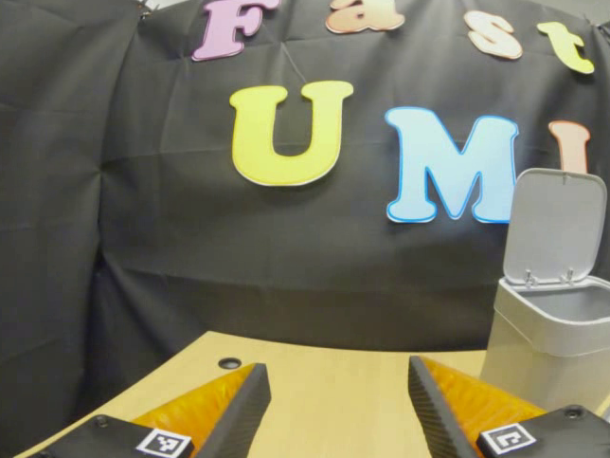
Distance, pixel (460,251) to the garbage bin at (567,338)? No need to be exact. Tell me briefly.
It comes to 49 cm.
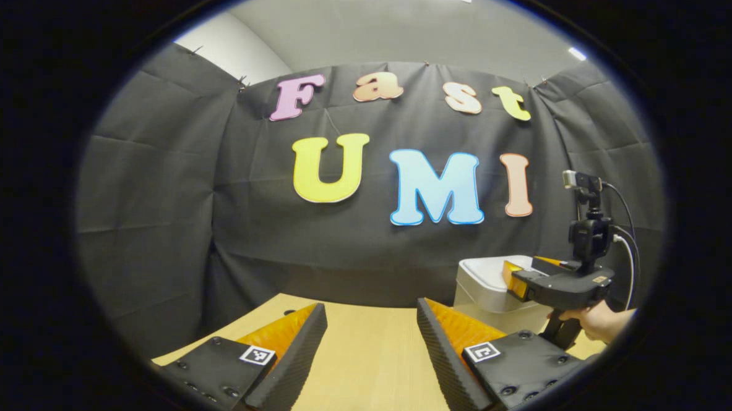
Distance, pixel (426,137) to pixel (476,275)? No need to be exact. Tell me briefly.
It comes to 68 cm.
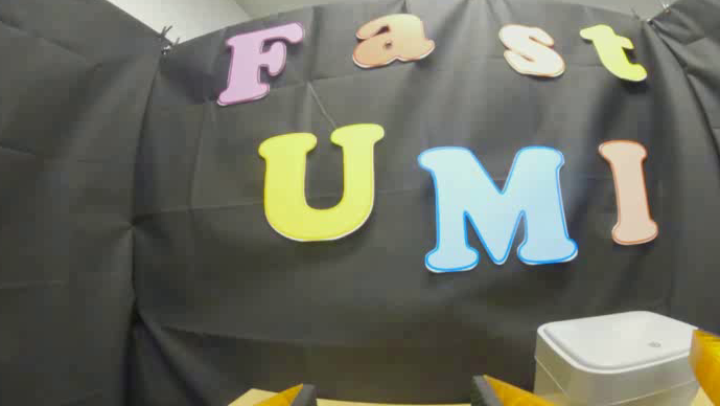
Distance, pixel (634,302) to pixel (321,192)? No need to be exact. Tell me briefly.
It comes to 95 cm.
